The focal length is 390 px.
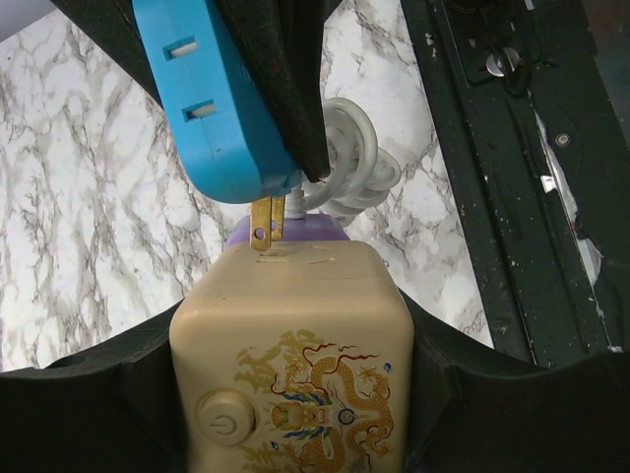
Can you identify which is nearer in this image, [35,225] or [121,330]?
[121,330]

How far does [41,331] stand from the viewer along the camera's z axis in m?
0.575

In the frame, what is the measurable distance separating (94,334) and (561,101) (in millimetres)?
634

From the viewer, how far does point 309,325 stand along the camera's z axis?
85 mm

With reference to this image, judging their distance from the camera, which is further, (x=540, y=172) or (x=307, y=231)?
(x=540, y=172)

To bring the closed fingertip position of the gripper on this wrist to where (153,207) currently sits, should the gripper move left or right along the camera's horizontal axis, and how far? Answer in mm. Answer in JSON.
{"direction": "left", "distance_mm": 218}

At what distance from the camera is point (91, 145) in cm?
57.2

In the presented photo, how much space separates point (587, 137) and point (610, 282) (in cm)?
13.5

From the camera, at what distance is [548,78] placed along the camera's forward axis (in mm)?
371

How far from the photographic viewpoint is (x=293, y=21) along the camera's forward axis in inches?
3.54

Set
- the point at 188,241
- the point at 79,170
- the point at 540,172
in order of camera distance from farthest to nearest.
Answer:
the point at 79,170, the point at 188,241, the point at 540,172

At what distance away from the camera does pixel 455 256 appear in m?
0.388

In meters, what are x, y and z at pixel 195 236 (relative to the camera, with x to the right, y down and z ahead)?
(-0.158, -0.005, 0.495)

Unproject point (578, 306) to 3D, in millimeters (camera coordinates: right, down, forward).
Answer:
(238, 60, 350)

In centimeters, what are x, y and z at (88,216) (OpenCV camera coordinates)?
(-33.8, -3.7, 56.2)

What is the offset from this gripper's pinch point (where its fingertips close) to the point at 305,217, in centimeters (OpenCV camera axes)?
(0.1, -2.9, 1.4)

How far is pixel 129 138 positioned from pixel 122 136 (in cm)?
1.4

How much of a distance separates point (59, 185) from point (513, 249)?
633mm

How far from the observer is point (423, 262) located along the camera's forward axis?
399 mm

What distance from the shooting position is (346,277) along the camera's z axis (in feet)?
0.328

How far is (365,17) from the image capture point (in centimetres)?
44.3

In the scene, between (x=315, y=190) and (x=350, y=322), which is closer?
(x=350, y=322)

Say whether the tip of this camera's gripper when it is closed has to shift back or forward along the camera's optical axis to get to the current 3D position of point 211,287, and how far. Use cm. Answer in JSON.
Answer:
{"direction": "back", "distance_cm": 5.4}

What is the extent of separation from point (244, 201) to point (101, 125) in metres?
0.586

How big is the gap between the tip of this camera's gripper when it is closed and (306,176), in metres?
0.047

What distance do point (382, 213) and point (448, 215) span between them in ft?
0.223

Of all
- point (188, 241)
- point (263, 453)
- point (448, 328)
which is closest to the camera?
point (263, 453)
